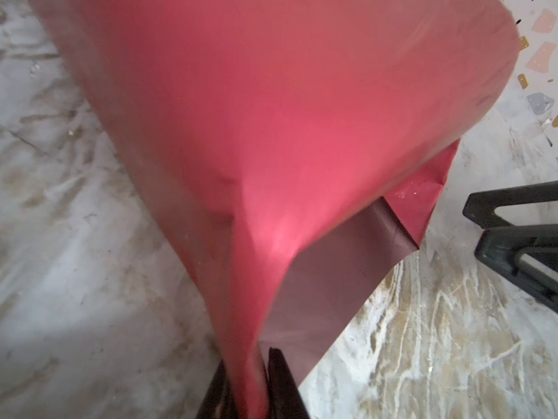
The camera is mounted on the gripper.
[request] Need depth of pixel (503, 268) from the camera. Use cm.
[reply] Looks like 12.4 centimetres.
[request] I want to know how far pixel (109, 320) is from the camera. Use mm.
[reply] 81 millimetres or so.
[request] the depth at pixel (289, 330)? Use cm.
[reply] Roughly 11.6 centimetres from the viewpoint.
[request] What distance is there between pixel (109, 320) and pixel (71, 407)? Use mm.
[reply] 26 millimetres
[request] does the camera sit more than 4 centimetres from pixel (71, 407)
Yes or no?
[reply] Yes.
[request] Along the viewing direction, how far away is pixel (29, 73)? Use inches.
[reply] Somewhere near 3.6 inches.
